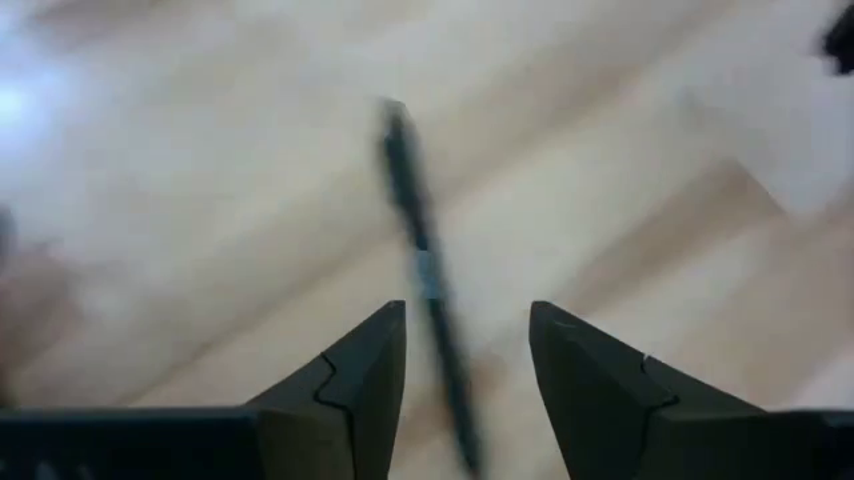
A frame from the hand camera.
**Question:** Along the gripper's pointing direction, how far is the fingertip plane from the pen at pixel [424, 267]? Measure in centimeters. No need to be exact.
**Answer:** About 5 centimeters, forward only.

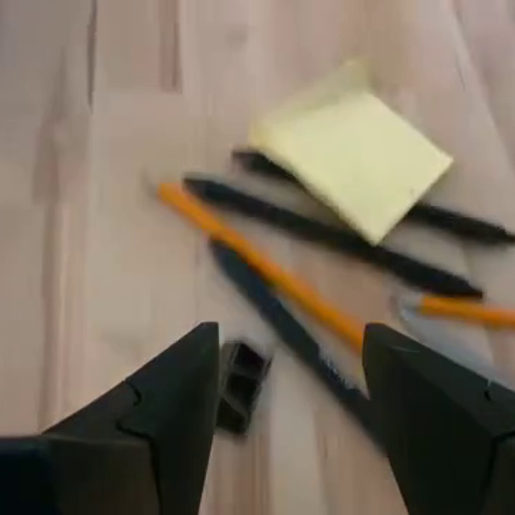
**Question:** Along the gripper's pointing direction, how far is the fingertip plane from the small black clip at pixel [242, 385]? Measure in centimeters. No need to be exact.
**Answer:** About 6 centimeters, forward only.

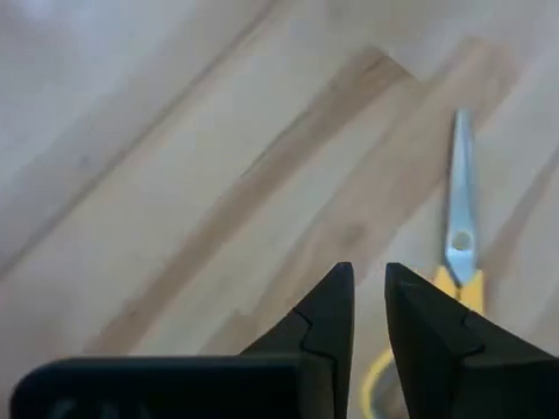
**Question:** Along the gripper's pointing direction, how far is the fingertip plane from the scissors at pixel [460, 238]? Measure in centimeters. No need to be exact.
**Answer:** About 10 centimeters, forward only.

